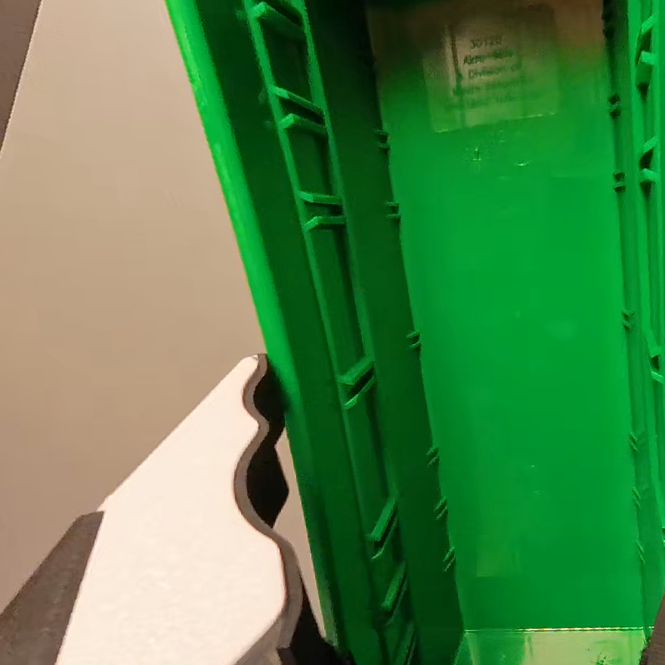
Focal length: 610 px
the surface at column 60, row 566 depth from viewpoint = 86 mm
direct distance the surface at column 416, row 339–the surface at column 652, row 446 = 87 mm
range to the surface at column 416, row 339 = 209 mm
